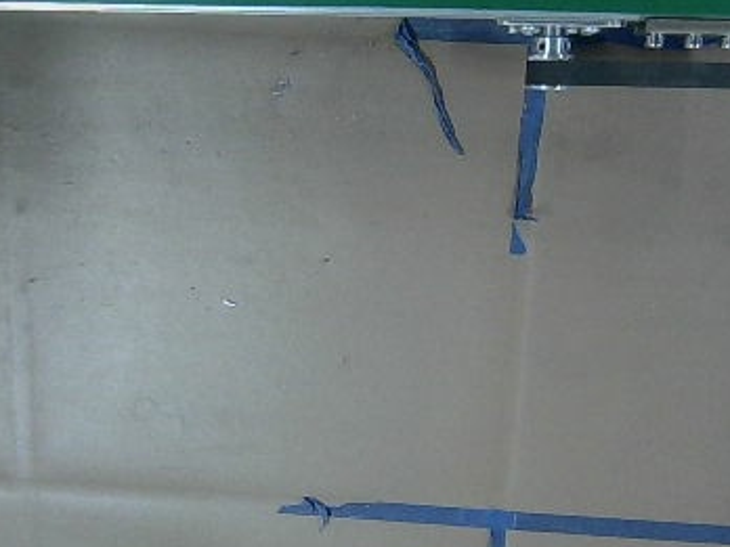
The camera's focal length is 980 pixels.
Query: Please estimate how far the surface at <24, 317> lies from the surface at <152, 535>.
(1) 18.9 centimetres (2) 13.2 centimetres
Result: (2)
Query: Please tell me the depth of the surface at <87, 174> as seen from the camera.
(1) 84.5 centimetres (2) 47.9 centimetres
Result: (2)
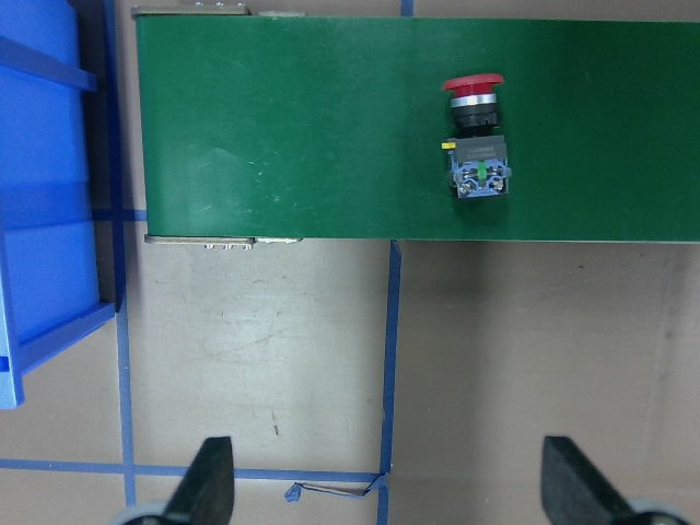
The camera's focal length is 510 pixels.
Query: Please estimate how far the surface at <626, 293> lies from the surface at <49, 143>.
(1) 17.2 centimetres (2) 48.0 centimetres (3) 24.2 centimetres (4) 34.1 centimetres
Result: (2)
Query: Please tell me the depth of the surface at <18, 498> as seen from the camera.
(1) 23.7 centimetres (2) 48.3 centimetres
Result: (2)
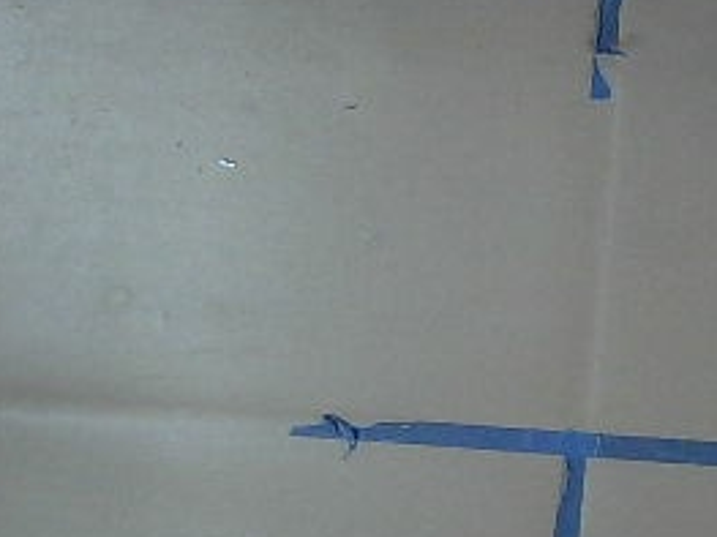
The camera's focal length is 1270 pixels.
Query: Please estimate how far the surface at <557, 323> lies from the surface at <502, 145>.
(1) 48.6 centimetres (2) 13.8 centimetres (3) 25.9 centimetres (4) 7.3 centimetres
Result: (4)
Query: Please tell me the depth of the surface at <502, 145> as seen from the camera.
(1) 69.0 centimetres (2) 47.2 centimetres
Result: (2)
